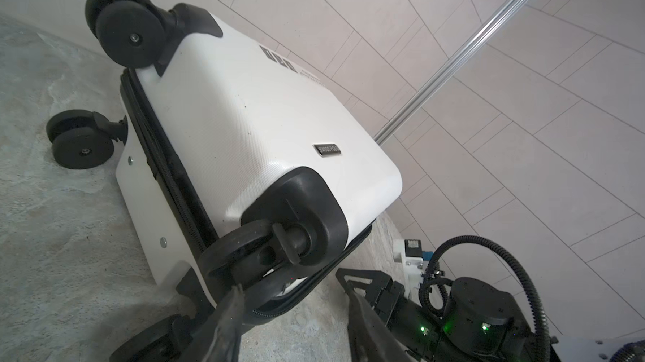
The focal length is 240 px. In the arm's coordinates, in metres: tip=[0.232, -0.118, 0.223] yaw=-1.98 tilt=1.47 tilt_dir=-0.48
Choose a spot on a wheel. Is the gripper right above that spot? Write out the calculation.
Wheel: pixel (83, 146)
Going straight down, the gripper lands: below the image
Error right in the image: about -0.168 m
Error up in the image: about 0.193 m
Image right, in the arm's axes = (cos(yaw), sin(yaw)) = (cos(-1.98), sin(-1.98)) = (-0.398, -0.917)
Image up, in the arm's axes = (-sin(yaw), cos(yaw)) = (0.917, -0.398)
Move = error right * image right + error up * image up = -0.168 * (-0.398, -0.917) + 0.193 * (0.917, -0.398) = (0.244, 0.077) m
Target = tip + move = (0.232, -0.118) + (0.244, 0.077) = (0.476, -0.041) m
Distance to move = sqrt(0.244^2 + 0.077^2) = 0.256 m
Lined up (within 0.02 m)? 0.256 >= 0.02, so no
